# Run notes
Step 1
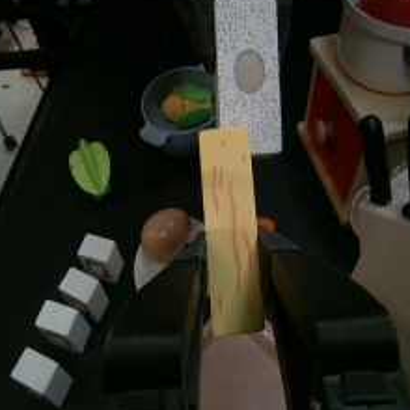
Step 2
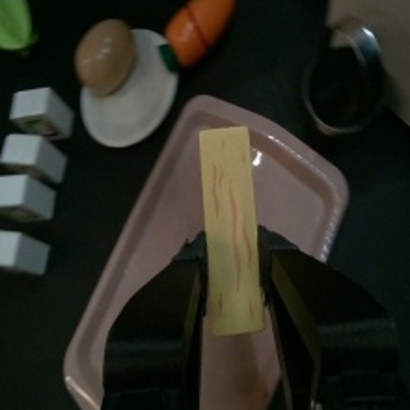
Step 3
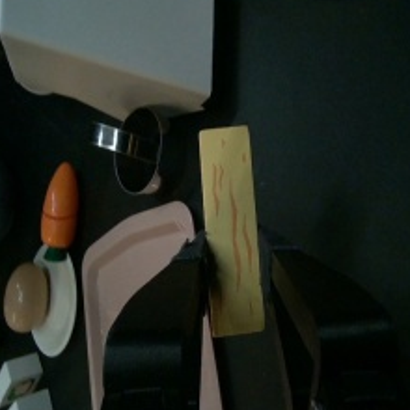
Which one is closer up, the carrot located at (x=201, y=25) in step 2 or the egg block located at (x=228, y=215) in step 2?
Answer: The egg block
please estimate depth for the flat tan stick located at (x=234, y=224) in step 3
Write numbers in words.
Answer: Thirteen centimetres
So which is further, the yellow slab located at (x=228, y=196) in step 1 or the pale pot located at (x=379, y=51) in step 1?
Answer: The pale pot
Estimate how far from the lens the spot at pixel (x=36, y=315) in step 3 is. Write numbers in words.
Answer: Thirty-four centimetres
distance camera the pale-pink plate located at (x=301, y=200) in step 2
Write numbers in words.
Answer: Twenty-three centimetres
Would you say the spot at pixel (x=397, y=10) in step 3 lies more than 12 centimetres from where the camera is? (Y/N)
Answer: Y
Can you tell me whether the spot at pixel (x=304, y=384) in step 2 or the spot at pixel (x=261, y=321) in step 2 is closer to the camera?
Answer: The spot at pixel (x=304, y=384) in step 2
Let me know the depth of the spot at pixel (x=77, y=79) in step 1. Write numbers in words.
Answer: Fifty-nine centimetres
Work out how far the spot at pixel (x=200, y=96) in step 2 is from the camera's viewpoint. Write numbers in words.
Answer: Twenty-eight centimetres
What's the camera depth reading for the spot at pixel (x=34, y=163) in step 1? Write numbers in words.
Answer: Forty-six centimetres
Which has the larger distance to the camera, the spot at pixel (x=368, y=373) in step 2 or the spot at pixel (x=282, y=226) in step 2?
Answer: The spot at pixel (x=282, y=226) in step 2
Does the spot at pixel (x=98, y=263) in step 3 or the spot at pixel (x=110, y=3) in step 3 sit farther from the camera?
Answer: The spot at pixel (x=98, y=263) in step 3
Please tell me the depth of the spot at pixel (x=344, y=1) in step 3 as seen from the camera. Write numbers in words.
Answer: Nineteen centimetres
